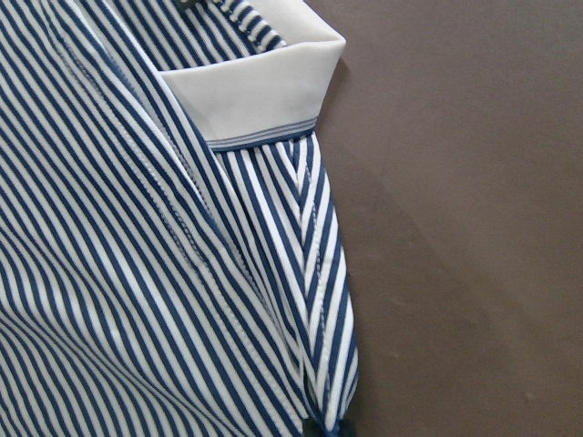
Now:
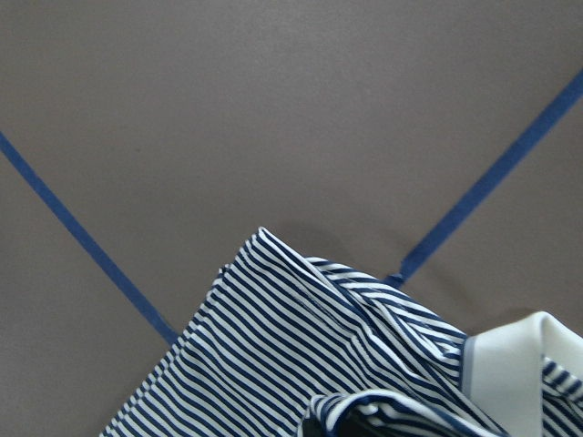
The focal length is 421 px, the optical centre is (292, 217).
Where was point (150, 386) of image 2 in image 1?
out of view
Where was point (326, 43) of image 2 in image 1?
out of view
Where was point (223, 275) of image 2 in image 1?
out of view
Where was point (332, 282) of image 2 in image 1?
out of view
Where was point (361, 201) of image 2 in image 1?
out of view
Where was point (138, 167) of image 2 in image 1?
out of view
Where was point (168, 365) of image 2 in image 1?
out of view
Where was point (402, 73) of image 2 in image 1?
out of view
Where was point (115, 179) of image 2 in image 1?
out of view
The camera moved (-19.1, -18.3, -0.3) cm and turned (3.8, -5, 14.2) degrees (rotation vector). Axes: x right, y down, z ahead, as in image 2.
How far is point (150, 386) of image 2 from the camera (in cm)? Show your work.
Match in image 1: out of view, so can't triangulate
Depth by eye ≈ 27.4 cm
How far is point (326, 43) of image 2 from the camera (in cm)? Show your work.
Match in image 1: out of view, so can't triangulate
Depth by eye ≈ 27.0 cm
